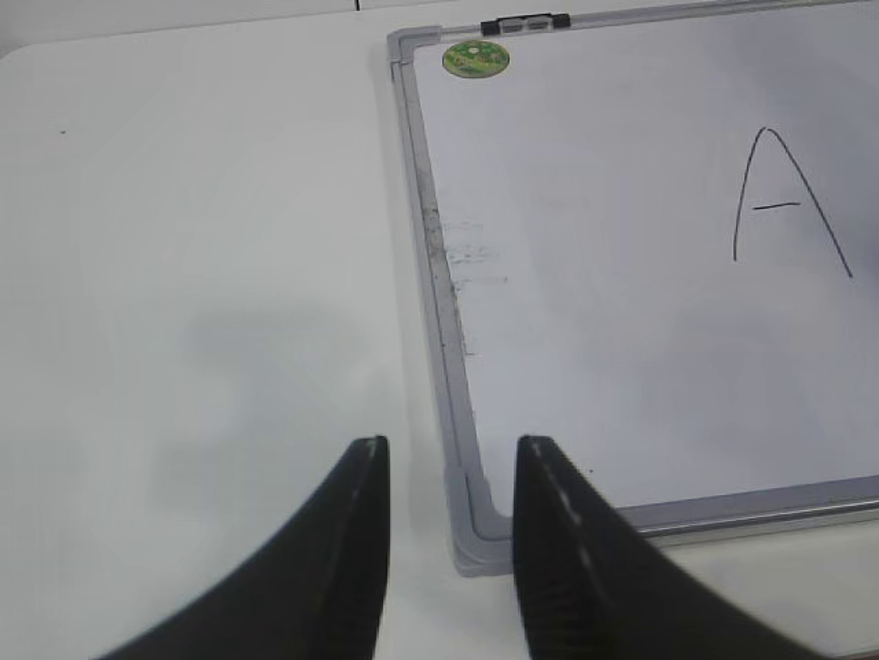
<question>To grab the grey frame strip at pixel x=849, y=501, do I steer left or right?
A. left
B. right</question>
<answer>B</answer>
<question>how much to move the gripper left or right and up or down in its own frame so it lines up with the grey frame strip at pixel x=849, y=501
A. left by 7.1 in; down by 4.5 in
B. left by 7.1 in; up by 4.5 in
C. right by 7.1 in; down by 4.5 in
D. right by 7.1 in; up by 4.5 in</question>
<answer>C</answer>
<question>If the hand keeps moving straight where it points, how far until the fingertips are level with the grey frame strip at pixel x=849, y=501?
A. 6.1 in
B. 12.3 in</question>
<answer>A</answer>
